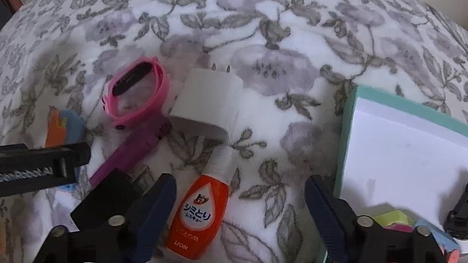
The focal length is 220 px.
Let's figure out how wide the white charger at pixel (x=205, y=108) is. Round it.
4 cm
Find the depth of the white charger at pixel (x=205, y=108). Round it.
14 cm
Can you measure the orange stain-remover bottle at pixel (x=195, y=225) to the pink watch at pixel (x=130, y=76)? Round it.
13 cm
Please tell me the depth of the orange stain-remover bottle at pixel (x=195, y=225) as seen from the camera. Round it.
11 cm
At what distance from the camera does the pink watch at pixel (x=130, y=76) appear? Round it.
17 cm
